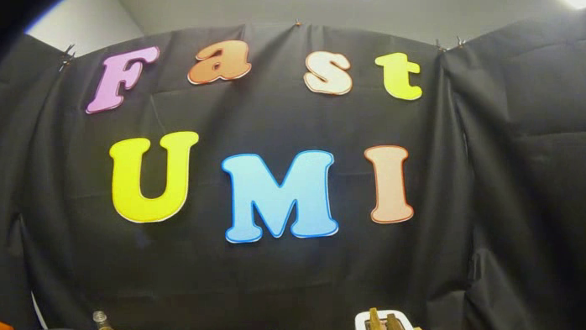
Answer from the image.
From the lens, the surface at x=331, y=28 is about 110.5 centimetres away.
The camera's distance to the surface at x=367, y=187 comes out to 92.9 centimetres.
Measured from the camera, the surface at x=368, y=141 is 98.4 centimetres away.
Relative to the camera, the surface at x=459, y=269 sits at a depth of 79.8 centimetres.
Between the surface at x=442, y=269 and the surface at x=481, y=289, the lens is nearest to the surface at x=481, y=289.
